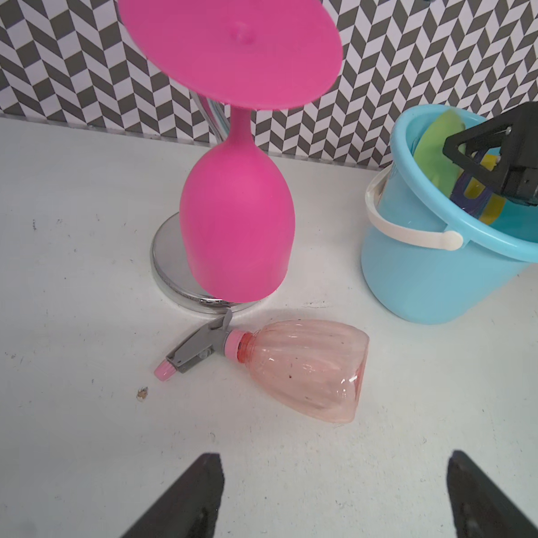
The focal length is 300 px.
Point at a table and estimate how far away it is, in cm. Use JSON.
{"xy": [2, 209], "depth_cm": 35.3}
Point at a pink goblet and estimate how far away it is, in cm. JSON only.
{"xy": [235, 223], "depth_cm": 18.1}
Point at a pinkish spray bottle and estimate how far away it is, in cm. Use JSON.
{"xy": [304, 373], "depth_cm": 27.0}
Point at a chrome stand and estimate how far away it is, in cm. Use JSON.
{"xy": [170, 274], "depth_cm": 34.2}
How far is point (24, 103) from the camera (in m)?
0.431
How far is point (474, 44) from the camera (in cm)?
48.0
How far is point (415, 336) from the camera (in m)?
0.403
